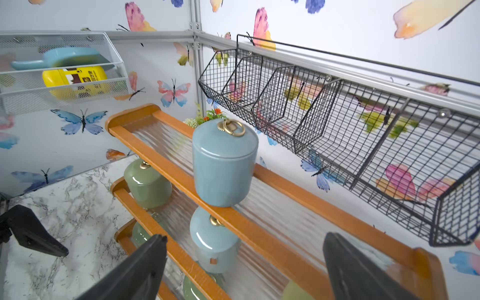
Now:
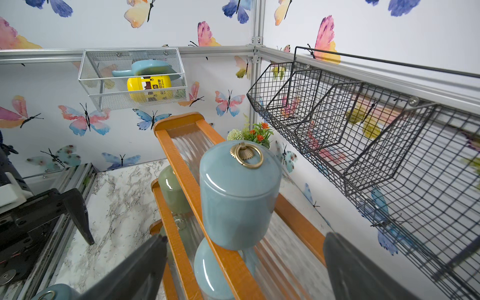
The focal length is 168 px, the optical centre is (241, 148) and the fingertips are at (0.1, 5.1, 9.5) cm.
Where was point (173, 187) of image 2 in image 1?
[142, 181]
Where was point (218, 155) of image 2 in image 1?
[208, 130]
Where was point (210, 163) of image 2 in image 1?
[202, 138]
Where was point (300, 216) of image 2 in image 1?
[270, 172]
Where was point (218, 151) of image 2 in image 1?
[206, 128]
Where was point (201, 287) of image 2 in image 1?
[202, 251]
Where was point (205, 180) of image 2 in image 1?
[201, 151]
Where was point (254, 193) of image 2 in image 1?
[243, 154]
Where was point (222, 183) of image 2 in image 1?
[217, 150]
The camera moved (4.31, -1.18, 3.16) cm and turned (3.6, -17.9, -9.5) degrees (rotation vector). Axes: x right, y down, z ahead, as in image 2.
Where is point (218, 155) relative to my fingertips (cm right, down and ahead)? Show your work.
In image 1: (208, 130)
Lens distortion: small
With the camera's turn undone = (208, 130) rotated by (-3.6, 17.9, 9.5) degrees = (263, 140)
Parallax in x = 263 - 218 = 45 px
Pixels from centre = 263 - 241 = 22 px
Depth = (focal length · move right - pixels from centre · move ahead) / parallax = (168 · 4.31 - 22 · 3.16) / 45 = (724.08 - 69.52) / 45 = 654.56 / 45 = 14.5 cm
Right of the camera = (x - centre x) · depth / focal length = (218 - 241) · 14.5 / 168 = -2.0 cm
Down from the camera = (y - centre y) · depth / focal length = (155 - 148) · 14.5 / 168 = 0.6 cm
From the fingertips = (right, down, depth) - fingertips = (-2.0, 0.6, 14.5) - (0.1, 5.1, 9.5) = (-2.1, -4.5, 5.0) cm
Between the fingers? no
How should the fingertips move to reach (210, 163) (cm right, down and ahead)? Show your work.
In image 1: (202, 138)
Lens distortion: small
With the camera's turn undone = (202, 138) rotated by (-3.6, 17.9, 9.5) degrees = (256, 147)
Parallax in x = 256 - 210 = 46 px
Pixels from centre = 256 - 241 = 15 px
Depth = (focal length · move right - pixels from centre · move ahead) / parallax = (168 · 4.31 - 15 · 3.16) / 46 = (724.08 - 47.4) / 46 = 676.68 / 46 = 14.7 cm
Right of the camera = (x - centre x) · depth / focal length = (210 - 241) · 14.7 / 168 = -2.7 cm
Down from the camera = (y - centre y) · depth / focal length = (163 - 148) · 14.7 / 168 = 1.3 cm
From the fingertips = (right, down, depth) - fingertips = (-2.7, 1.3, 14.7) - (0.1, 5.1, 9.5) = (-2.8, -3.8, 5.2) cm
Between the fingers? no
